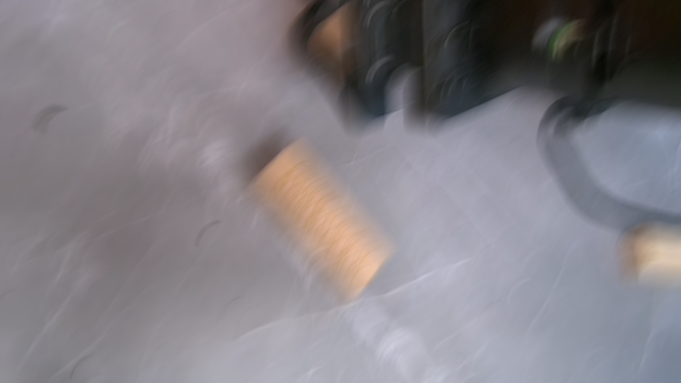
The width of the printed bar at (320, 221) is 3 cm.
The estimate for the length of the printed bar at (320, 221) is 8 cm.
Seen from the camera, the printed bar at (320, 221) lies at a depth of 23 cm.
